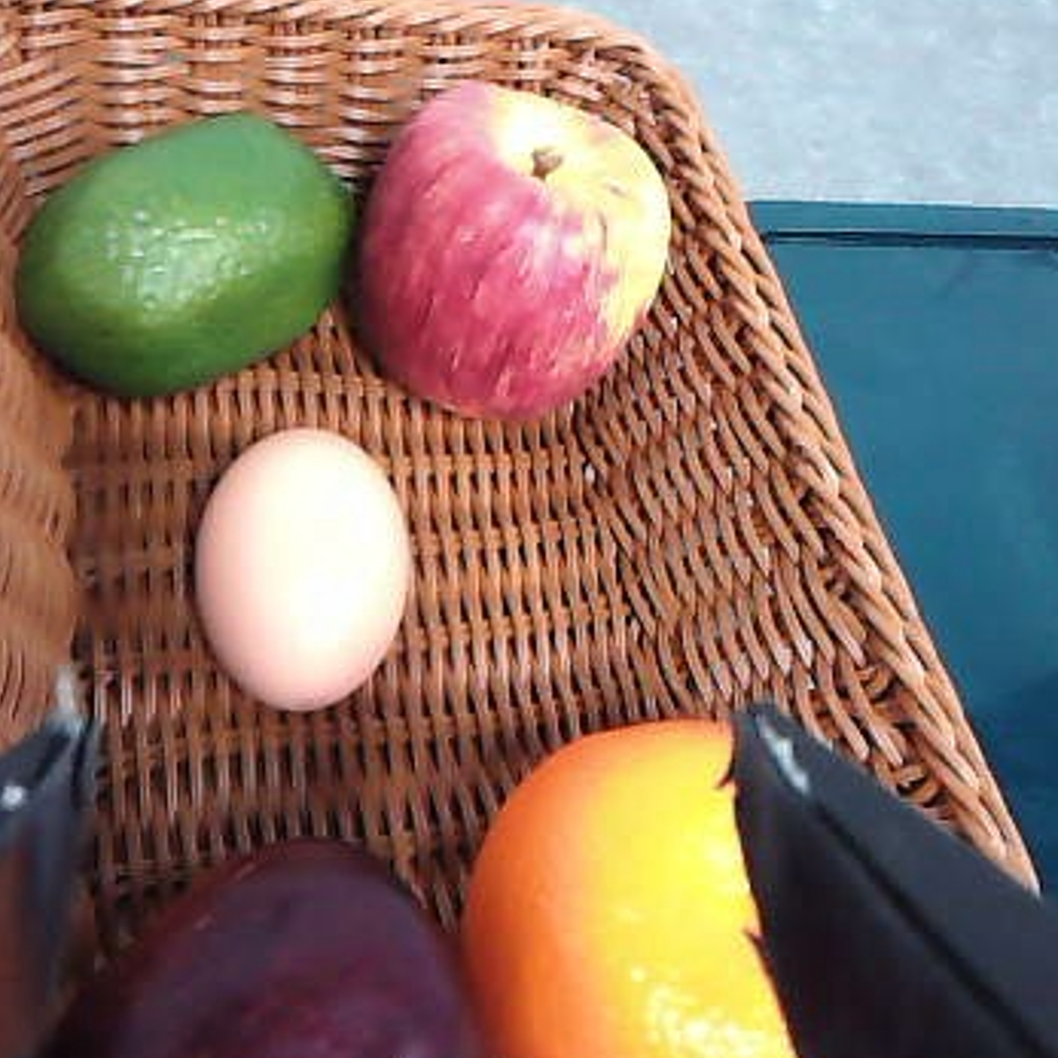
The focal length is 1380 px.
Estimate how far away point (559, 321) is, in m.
0.303
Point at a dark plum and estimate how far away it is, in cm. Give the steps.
Location: (282, 1019)
Edge pixels: (80, 997), (468, 997)
Apparent size = 468 - 80 = 388 px
Actual size ≈ 6.0 cm
Distance = focal length * actual size / apparent size = 1380 * 6.0 / 388 = 21.3 cm
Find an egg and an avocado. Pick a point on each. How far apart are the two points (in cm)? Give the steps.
Egg: pixel (300, 565), depth ≈ 27.1 cm
Avocado: pixel (181, 251), depth ≈ 28.6 cm
Gap in the image plane ≈ 6.9 cm
Depth gap = 28.6 - 27.1 = 1.5 cm
Straight-line distance = sqrt(gap in the image plane^2 + depth gap^2) = sqrt(6.9^2 + 1.5^2) = 7.1 cm
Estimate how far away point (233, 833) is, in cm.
27.6
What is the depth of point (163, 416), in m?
0.323
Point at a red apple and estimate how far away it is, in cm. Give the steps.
Location: (510, 251)
Edge pixels: (446, 407), (568, 104)
Apparent size = sqrt((568 - 446)^2 + (407 - 104)^2) = 327 px
Actual size ≈ 7.6 cm
Distance = focal length * actual size / apparent size = 1380 * 7.6 / 327 = 32.1 cm
